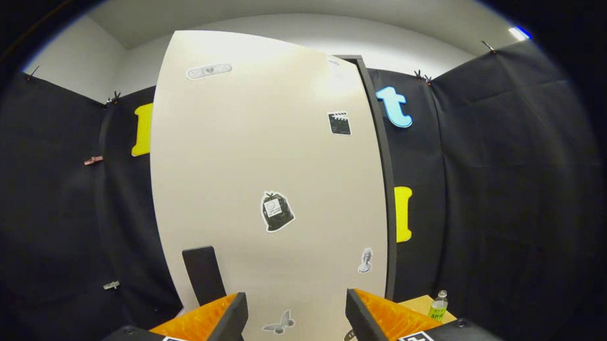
* **direct distance point x=397, y=82–point x=438, y=221 (inches):** 40
* **distance from camera to point x=438, y=221 (inches):** 43
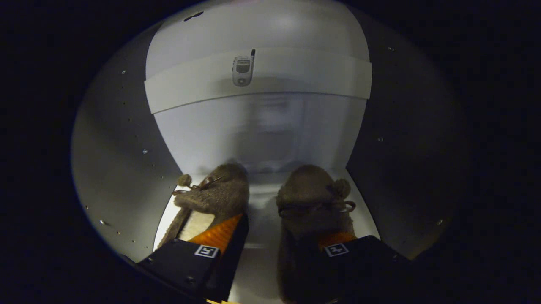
* **direct distance point x=331, y=150–point x=323, y=64 (inches):** 6
* **distance from camera to point x=348, y=99 (inches):** 6
